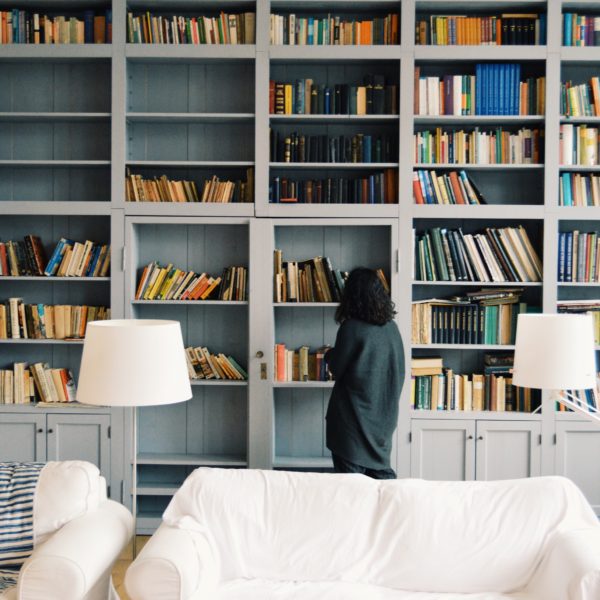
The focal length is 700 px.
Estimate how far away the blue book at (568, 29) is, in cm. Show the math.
Edges: (567, 12), (567, 46)
Actual size ~ 19.8 cm
Size in pixels = 46 - 12 = 34 px
Depth = focal length * actual size / size in pixels = 700 * 19.8 / 34 = 407.6 cm
